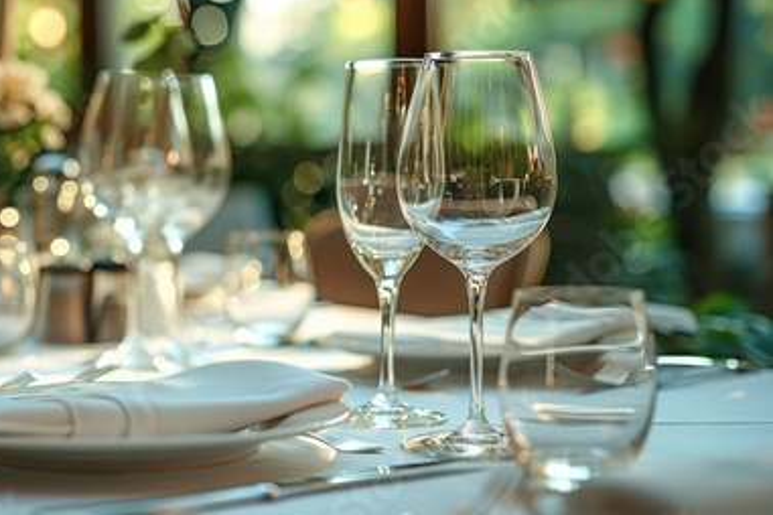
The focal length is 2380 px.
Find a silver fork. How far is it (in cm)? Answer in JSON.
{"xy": [13, 384], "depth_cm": 152.9}
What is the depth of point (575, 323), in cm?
115.4
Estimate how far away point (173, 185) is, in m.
1.728
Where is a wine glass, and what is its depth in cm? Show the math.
Position in the image: (475, 193)
Endpoints: (467, 453), (483, 51)
Apparent size = √((483 - 467)² + (453 - 51)²) = 402 px
Actual size ≈ 22.4 cm
Distance from the camera = focal length × actual size / apparent size = 2380 × 22.4 / 402 = 132.6 cm
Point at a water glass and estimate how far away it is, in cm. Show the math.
Position in the image: (577, 382)
Endpoints: (565, 491), (585, 286)
Apparent size = √((585 - 565)² + (491 - 286)²) = 206 px
Actual size ≈ 10.0 cm
Distance from the camera = focal length × actual size / apparent size = 2380 × 10.0 / 206 = 115.5 cm
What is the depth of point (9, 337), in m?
1.763
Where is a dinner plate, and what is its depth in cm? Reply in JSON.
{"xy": [155, 447], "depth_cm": 123.4}
